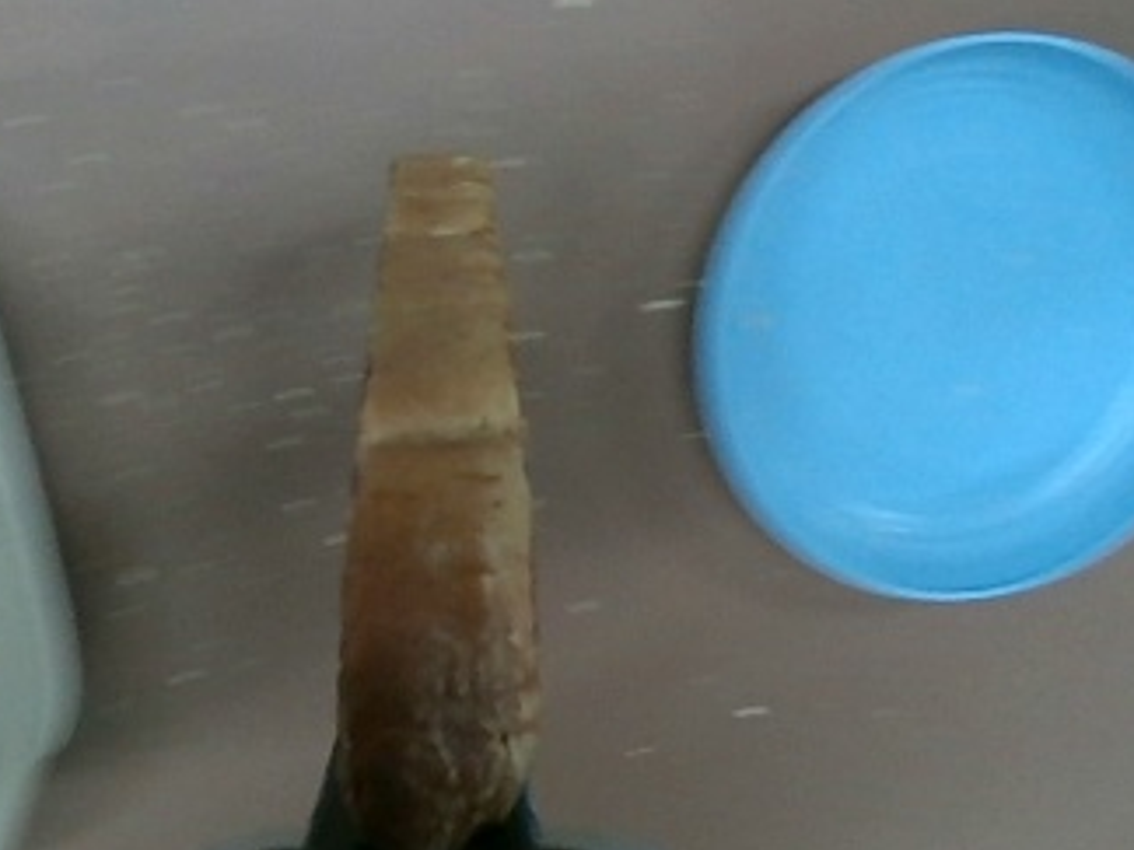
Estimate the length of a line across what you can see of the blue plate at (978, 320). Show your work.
True size: about 19.8 cm
Edges: (978, 36), (978, 596)
Size in pixels = 596 - 36 = 560 px
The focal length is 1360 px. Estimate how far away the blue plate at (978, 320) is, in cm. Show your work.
Distance from the camera = focal length * true size / size in pixels = 1360 * 19.8 / 560 = 48.1 cm
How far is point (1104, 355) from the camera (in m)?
0.488
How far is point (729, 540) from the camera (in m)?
0.488
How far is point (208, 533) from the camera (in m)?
0.457
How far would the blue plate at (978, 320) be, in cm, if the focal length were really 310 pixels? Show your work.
Distance from the camera = focal length * true size / size in pixels = 310 * 19.8 / 560 = 11.0 cm
